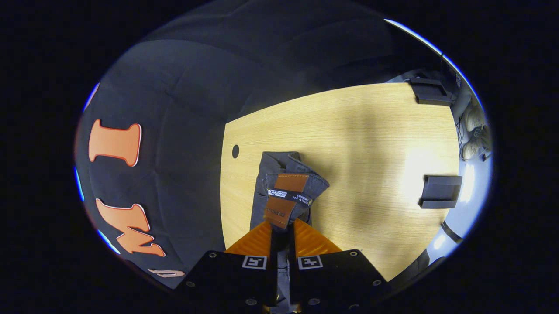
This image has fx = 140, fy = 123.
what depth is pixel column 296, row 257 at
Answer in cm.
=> 7 centimetres
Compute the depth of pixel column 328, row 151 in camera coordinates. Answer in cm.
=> 27 centimetres
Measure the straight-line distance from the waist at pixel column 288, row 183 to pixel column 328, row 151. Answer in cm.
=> 17 centimetres
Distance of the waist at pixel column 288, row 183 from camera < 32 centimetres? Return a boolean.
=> true
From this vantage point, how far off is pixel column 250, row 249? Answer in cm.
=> 8 centimetres
